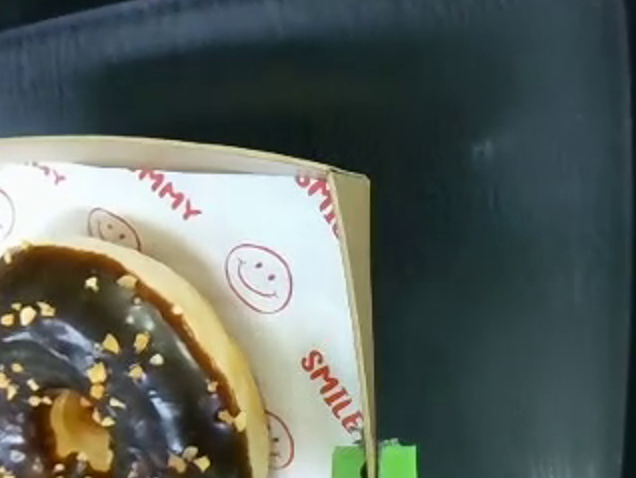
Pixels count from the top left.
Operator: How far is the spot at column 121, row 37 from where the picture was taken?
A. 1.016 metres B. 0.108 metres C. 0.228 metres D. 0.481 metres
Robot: C
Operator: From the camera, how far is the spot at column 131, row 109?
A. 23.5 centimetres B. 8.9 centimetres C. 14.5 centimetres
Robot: A
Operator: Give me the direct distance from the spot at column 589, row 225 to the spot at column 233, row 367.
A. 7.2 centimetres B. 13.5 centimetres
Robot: B
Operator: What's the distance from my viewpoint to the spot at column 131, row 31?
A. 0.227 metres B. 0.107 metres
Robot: A
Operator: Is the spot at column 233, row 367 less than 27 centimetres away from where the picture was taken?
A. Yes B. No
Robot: A
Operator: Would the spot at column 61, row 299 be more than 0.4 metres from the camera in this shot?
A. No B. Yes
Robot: A
